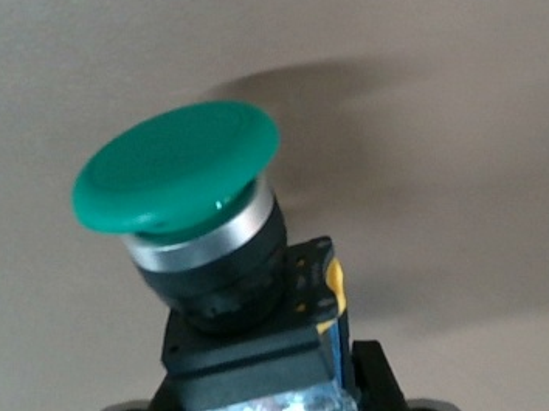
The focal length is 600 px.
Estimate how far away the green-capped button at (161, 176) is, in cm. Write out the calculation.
Actual size ≈ 3.6 cm
Opposite edges: (73, 206), (277, 138)
Size in the image = √((277 - 73)² + (206 - 138)²) = 215 px
Distance = focal length · actual size / size in the image = 600 · 3.6 / 215 = 10.0 cm
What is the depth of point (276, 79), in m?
0.138
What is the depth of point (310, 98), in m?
0.140
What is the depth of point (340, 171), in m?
0.150
